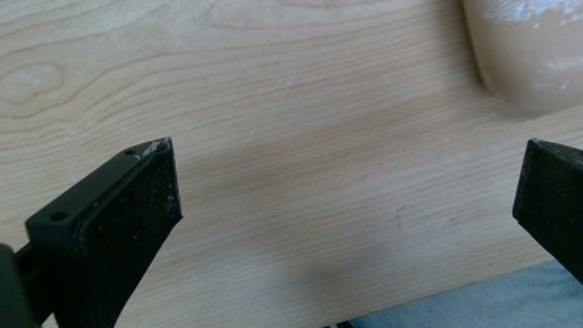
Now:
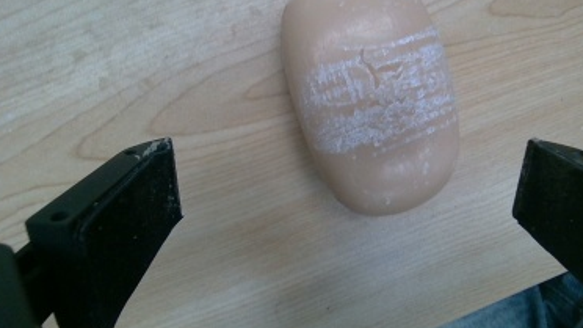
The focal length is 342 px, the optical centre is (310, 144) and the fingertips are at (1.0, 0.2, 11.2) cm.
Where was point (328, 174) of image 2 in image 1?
[492, 52]
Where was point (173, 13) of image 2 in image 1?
out of view
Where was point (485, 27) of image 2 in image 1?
out of view
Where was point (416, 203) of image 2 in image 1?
out of view
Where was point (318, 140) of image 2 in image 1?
[493, 6]
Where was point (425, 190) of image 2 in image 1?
out of view
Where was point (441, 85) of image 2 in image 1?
out of view
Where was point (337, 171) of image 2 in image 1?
[509, 45]
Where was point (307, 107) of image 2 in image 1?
out of view
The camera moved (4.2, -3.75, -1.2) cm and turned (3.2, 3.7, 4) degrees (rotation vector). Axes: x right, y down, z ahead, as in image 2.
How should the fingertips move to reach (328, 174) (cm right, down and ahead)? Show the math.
Match in image 1: (492, 52)
Lens distortion: small
Corrected for the turn = (492, 52) rotated by (-3.2, -3.7, -4) degrees = (456, 64)
Disparity in x = 456 - 328 = 128 px
Pixels from centre = 456 - 310 = 146 px
Depth = (focal length × move right - pixels from centre × move ahead) / disparity = (342 × 4.2 - 146 × (-1.2)) / 128 = (1436.4 - (-175.2)) / 128 = 1611.6 / 128 = 12.6 cm
Right of the camera = (x - centre x) × depth / focal length = (328 - 310) × 12.6 / 342 = 0.7 cm
Down from the camera = (y - centre y) × depth / focal length = (174 - 144) × 12.6 / 342 = 1.1 cm
Offset = (right, down, depth) - fingertips = (0.7, 1.1, 12.6) - (1.0, 0.2, 11.2) = (-0.3, 0.9, 1.4) cm
Would the fingertips close on that exact spot? maybe
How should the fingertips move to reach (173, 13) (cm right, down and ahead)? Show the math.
Match in image 1: out of view, so can't triangulate
Depth ≈ 12.8 cm
Right of the camera = (x - centre x) × depth / focal length = (173 - 310) × 12.8 / 342 = -5.1 cm
Down from the camera = (y - centre y) × depth / focal length = (13 - 144) × 12.8 / 342 = -4.9 cm
Offset = (right, down, depth) - fingertips = (-5.1, -4.9, 12.8) - (1.0, 0.2, 11.2) = (-6.1, -5.1, 1.6) cm
Would the fingertips close on that exact spot? no
